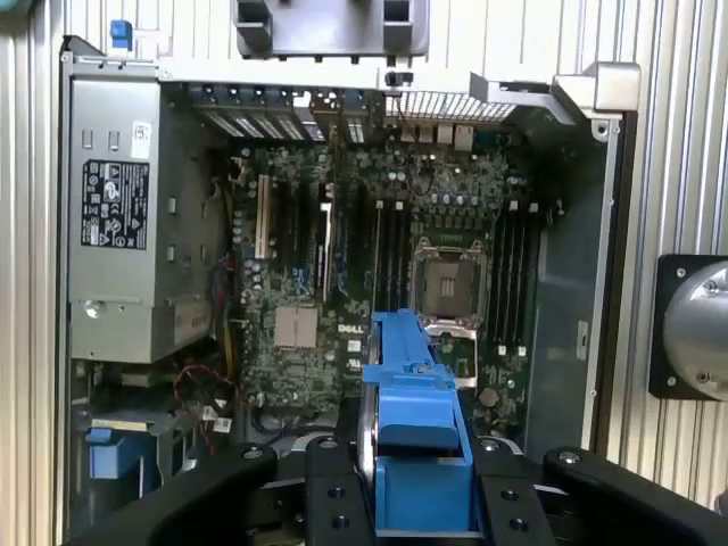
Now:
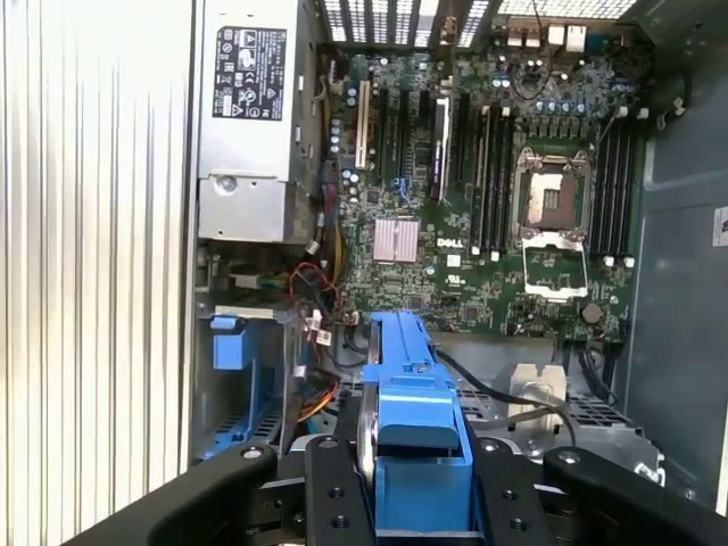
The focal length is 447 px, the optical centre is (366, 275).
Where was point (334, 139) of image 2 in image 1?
[237, 230]
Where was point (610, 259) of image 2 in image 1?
[503, 349]
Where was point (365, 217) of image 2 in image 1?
[269, 304]
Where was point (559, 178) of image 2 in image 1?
[455, 266]
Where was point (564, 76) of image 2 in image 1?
[457, 170]
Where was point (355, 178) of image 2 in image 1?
[257, 267]
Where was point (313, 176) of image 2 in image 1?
[208, 273]
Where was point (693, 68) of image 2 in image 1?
[572, 172]
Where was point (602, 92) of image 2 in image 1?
[497, 183]
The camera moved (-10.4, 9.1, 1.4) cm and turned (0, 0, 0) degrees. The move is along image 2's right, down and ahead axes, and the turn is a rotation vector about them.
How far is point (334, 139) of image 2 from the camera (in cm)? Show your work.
In image 1: (237, 230)
Lens distortion: small
Without the rotation = (237, 230) rotated by (0, 0, 0) degrees = (237, 230)
Parallax in x = 237 − 334 = -97 px
Pixels from centre = 237 − 366 = -129 px
Depth = (focal length × move right − pixels from centre × move ahead) ÷ parallax = (447 × (-10.4) − (-129) × 1.4) ÷ (-97) = (-4648.8 − (-180.6)) ÷ (-97) = -4468.2 ÷ (-97) = 46.1 cm
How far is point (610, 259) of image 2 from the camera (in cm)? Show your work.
In image 1: (503, 349)
Lens distortion: small
Without the rotation = (503, 349) rotated by (0, 0, 0) degrees = (503, 349)
Parallax in x = 503 − 610 = -107 px
Pixels from centre = 503 − 366 = 137 px
Depth = (focal length × move right − pixels from centre × move ahead) ÷ parallax = (447 × (-10.4) − 137 × 1.4) ÷ (-107) = (-4648.8 − 191.8) ÷ (-107) = -4840.6 ÷ (-107) = 45.2 cm
